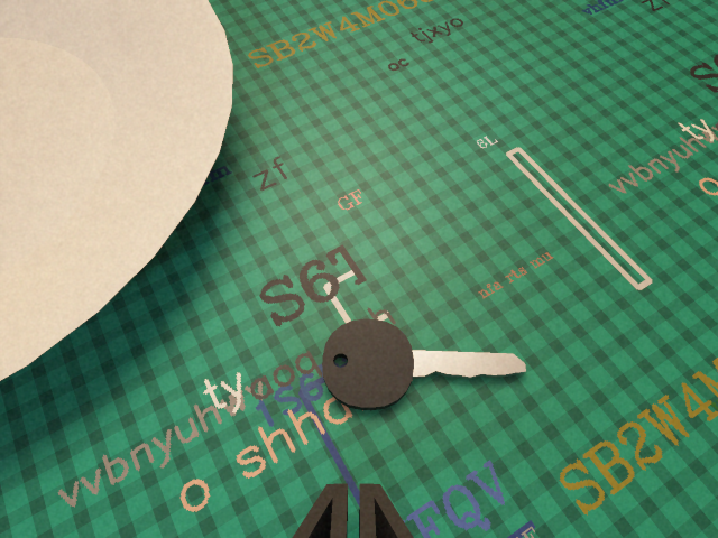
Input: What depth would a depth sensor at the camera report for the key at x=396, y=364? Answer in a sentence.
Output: Its depth is about 5.3 inches.
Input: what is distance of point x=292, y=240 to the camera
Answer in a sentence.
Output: It's about 6.3 inches away.
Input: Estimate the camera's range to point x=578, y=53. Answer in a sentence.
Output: It's roughly 7.9 inches from the lens.
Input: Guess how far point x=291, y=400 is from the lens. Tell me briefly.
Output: 5.3 inches, roughly.
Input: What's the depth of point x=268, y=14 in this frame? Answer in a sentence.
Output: It's roughly 8.4 inches from the lens.
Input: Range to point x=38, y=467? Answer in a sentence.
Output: The camera is 5.0 inches from point x=38, y=467.
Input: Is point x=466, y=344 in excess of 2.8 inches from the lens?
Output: yes
